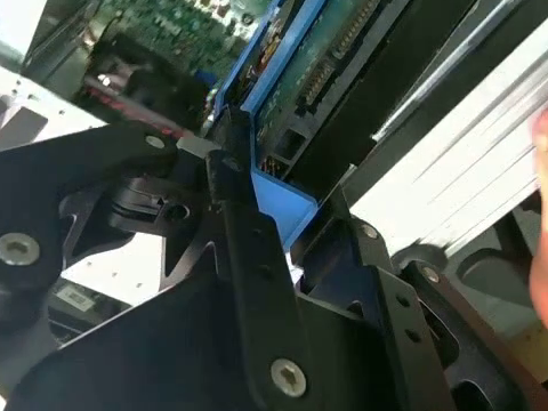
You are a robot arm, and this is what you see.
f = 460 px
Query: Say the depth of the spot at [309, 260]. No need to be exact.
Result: Around 13 cm
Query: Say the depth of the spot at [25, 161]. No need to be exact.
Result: Around 8 cm
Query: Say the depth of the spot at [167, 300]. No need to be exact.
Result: Around 7 cm
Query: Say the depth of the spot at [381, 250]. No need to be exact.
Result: Around 12 cm
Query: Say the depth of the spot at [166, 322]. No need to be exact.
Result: Around 7 cm
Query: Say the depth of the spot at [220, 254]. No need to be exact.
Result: Around 8 cm
